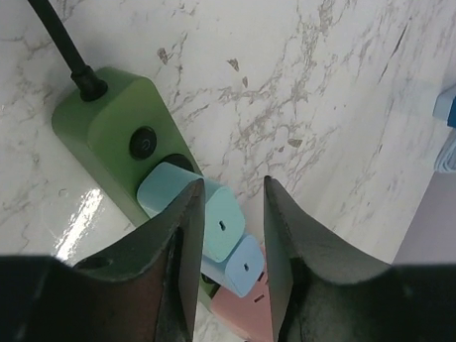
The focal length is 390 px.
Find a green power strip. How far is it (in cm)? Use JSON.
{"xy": [124, 133], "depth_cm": 18.3}
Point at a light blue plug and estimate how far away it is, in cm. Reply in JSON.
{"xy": [238, 274], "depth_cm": 22.0}
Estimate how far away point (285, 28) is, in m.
0.305
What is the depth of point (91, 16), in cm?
18.8
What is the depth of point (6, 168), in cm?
18.1
